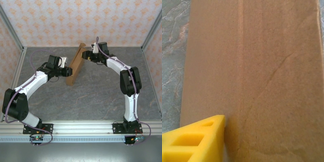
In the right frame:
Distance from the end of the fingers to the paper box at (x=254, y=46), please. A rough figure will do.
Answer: around 4cm
